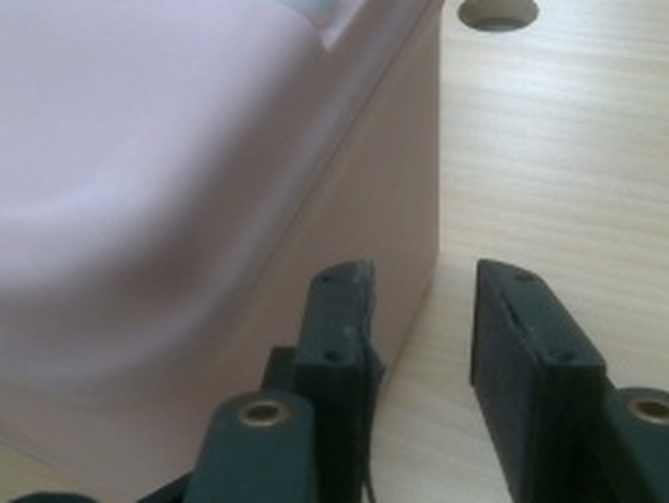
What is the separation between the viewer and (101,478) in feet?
0.617

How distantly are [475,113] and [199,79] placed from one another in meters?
0.237

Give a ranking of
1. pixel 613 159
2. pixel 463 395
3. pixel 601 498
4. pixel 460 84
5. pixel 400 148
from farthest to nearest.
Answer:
pixel 460 84, pixel 613 159, pixel 463 395, pixel 400 148, pixel 601 498

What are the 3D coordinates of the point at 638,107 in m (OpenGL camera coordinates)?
(0.155, 0.073, -0.312)

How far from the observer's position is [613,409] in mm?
68

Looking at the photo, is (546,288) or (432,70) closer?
(546,288)

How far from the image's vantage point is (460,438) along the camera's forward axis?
21.5 centimetres

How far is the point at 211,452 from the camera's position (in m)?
0.063

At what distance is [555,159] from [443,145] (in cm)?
5.5

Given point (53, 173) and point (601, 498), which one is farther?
point (53, 173)

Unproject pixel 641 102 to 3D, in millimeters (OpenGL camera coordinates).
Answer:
(158, 77, -315)

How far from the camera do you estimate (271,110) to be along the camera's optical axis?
0.387ft

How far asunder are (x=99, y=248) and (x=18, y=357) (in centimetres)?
2.4

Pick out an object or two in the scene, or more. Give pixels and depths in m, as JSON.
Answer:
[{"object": "box wall", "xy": [363, 182], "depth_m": 0.161}]

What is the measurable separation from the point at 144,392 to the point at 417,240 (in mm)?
134

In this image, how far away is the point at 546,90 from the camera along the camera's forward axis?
0.332 meters

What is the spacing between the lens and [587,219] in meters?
0.270

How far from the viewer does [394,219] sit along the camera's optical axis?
19.4 centimetres
